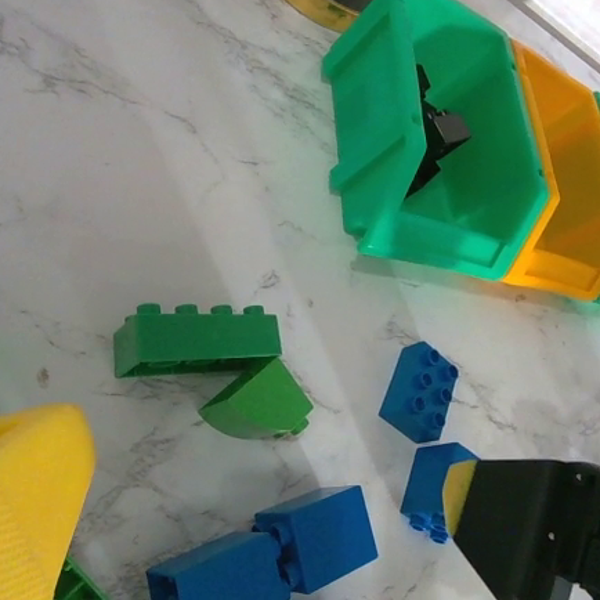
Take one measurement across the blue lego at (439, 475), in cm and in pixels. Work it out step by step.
Actual span ≈ 4.8 cm
Edge pixels: (419, 530), (451, 444)
Apparent span = √((451 − 419)² + (530 − 444)²) = 92 px
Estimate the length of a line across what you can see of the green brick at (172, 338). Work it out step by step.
Actual span ≈ 6.8 cm
Edge pixels: (113, 342), (278, 333)
Apparent span = √((278 − 113)² + (342 − 333)²) = 165 px
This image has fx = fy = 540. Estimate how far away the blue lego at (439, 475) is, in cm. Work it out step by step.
Depth = focal length × actual span / apparent span = 540 × 4.8 / 92 = 28.2 cm
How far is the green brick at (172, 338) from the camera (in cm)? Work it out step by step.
Depth = focal length × actual span / apparent span = 540 × 6.8 / 165 = 22.3 cm
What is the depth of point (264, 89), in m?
0.336
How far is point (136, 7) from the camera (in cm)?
29.7
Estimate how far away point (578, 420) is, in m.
0.421
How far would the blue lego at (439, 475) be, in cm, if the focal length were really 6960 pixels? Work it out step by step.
Depth = focal length × actual span / apparent span = 6960 × 4.8 / 92 = 363.1 cm
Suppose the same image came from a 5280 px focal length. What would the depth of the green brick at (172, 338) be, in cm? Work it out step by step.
Depth = focal length × actual span / apparent span = 5280 × 6.8 / 165 = 217.6 cm
